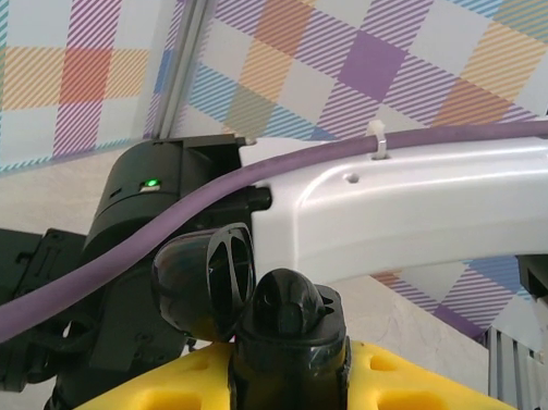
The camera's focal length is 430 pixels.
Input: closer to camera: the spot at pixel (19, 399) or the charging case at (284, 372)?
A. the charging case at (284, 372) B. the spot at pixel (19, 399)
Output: A
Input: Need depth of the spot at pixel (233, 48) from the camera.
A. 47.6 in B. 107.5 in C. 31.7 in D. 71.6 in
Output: C
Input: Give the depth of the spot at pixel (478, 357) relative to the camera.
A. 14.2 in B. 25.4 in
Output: B
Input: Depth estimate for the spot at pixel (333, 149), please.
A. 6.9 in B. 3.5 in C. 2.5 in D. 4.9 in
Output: A
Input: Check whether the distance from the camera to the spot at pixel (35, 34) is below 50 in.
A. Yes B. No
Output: A
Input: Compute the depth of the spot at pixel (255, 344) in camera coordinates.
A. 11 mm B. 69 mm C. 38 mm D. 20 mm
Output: B
